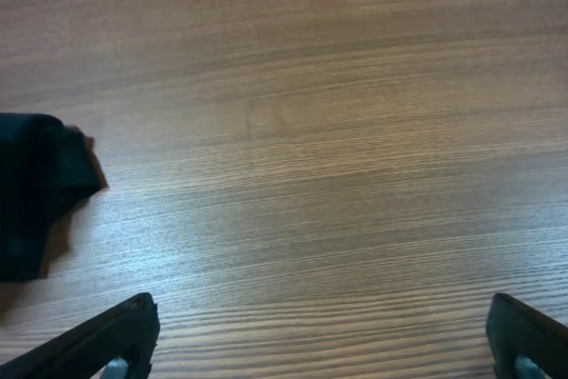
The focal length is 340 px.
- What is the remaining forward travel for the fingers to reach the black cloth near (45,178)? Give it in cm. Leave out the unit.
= 22.5
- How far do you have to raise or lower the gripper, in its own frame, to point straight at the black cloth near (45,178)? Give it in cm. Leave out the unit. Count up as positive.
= -6.1
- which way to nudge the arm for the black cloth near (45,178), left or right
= left
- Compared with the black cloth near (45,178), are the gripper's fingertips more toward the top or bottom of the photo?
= bottom
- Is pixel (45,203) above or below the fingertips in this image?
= above
